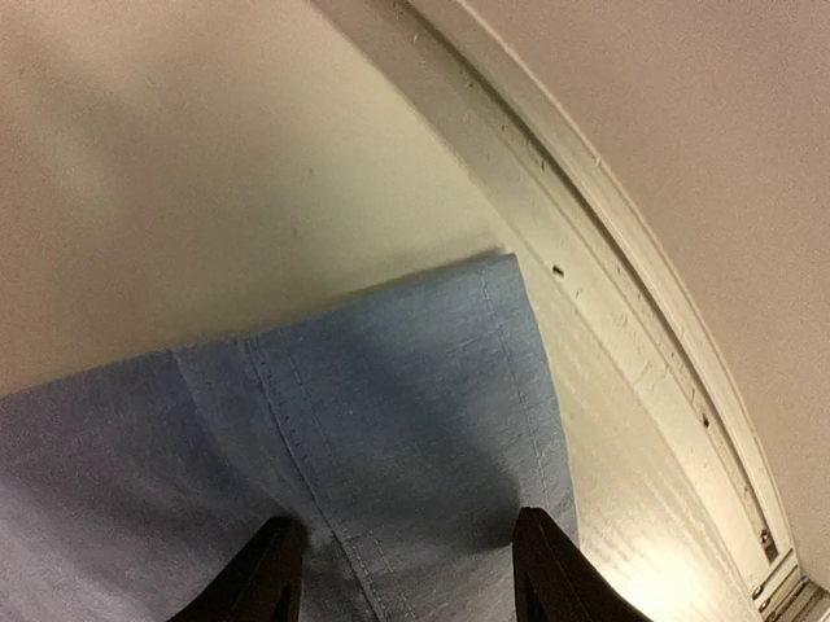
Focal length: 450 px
To center the flat cuff near 389,402 on the tool axis, the gripper moves 3 mm left and 27 mm up.
Projected onto the approach axis, the distance from the fingertips to the flat cuff near 389,402 comes to 18 mm.
